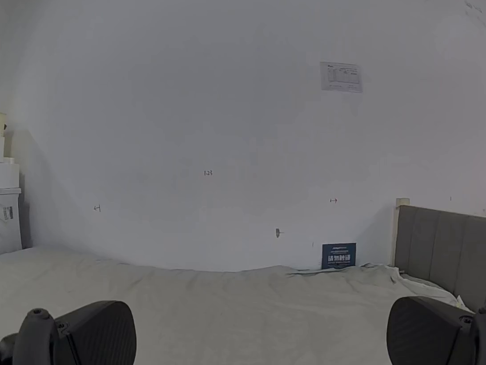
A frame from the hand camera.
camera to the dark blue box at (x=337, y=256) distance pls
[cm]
Approx. 120 cm
